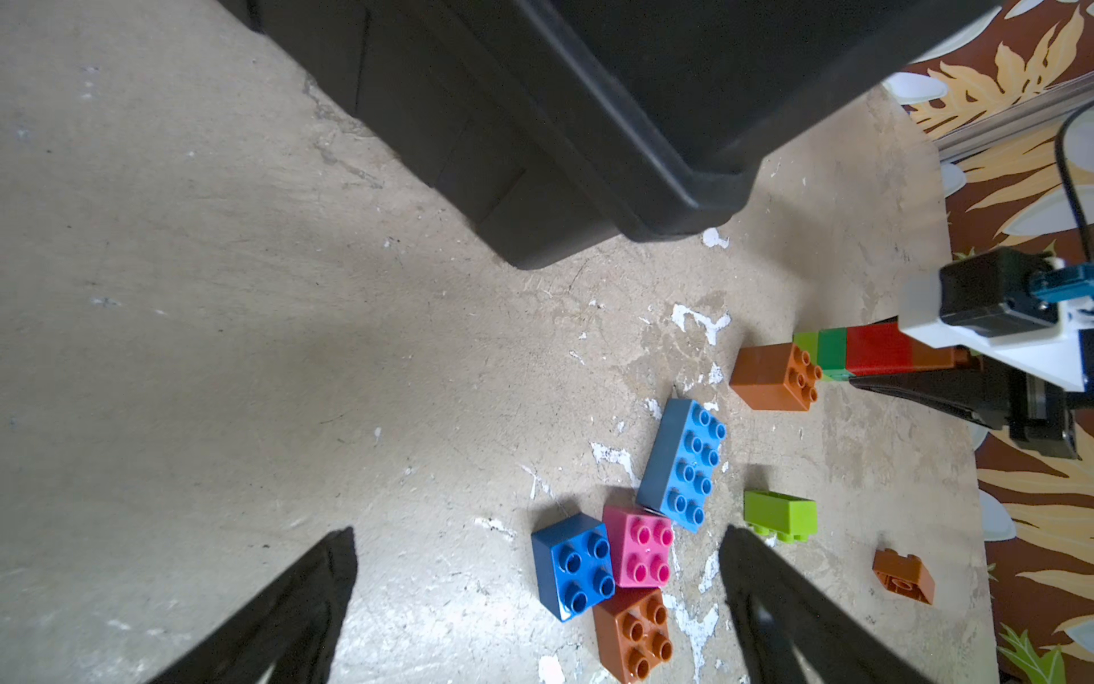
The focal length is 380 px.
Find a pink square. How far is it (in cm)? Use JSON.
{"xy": [640, 533], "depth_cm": 19.5}
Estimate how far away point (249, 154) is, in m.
0.149
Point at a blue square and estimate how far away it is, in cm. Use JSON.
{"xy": [571, 549], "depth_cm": 17.5}
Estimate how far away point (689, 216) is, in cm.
10.3
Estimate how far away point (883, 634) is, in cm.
34.1
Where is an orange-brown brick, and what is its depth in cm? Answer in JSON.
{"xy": [632, 616], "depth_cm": 18.7}
